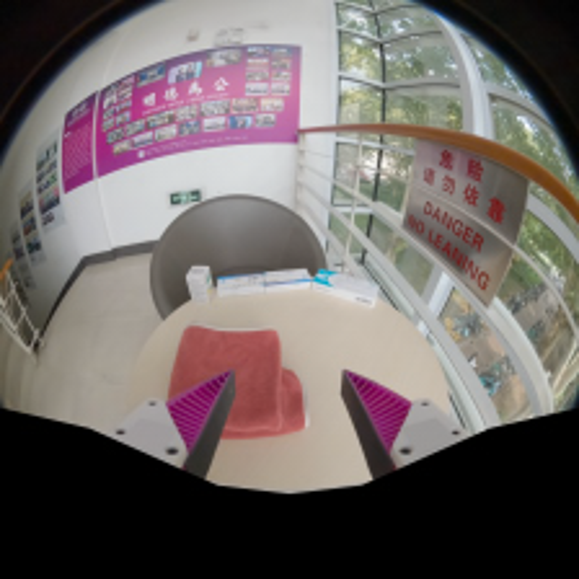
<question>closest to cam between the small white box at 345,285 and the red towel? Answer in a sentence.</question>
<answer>Between the small white box at 345,285 and the red towel, the one more in the foreground is the red towel.</answer>
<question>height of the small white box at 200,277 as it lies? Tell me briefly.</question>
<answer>The small white box at 200,277 stands 7.2 centimeters high.</answer>
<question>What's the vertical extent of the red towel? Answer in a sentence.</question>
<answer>In this pose, the height of the red towel is 5.1 centimeters.</answer>
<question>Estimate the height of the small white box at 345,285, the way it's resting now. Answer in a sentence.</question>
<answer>As it sits, the small white box at 345,285 is 2.5 centimeters tall.</answer>
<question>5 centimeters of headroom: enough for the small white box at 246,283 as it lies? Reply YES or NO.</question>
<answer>YES</answer>
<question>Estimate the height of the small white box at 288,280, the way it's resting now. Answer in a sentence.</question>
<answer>The small white box at 288,280 rises 2.1 centimeters from the table.</answer>
